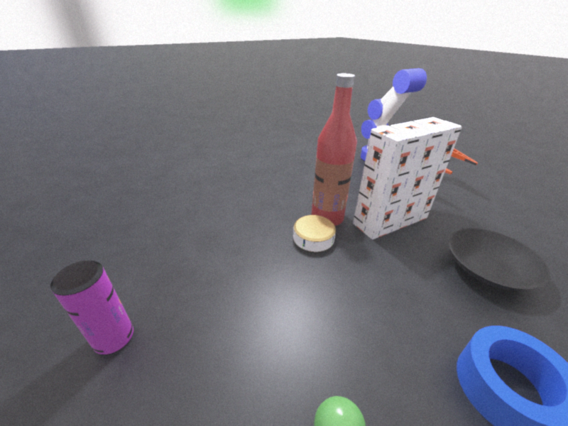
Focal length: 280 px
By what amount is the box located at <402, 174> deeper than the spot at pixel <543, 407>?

22.3 cm

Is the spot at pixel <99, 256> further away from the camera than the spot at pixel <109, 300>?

yes

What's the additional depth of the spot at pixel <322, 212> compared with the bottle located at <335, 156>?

8.0 cm

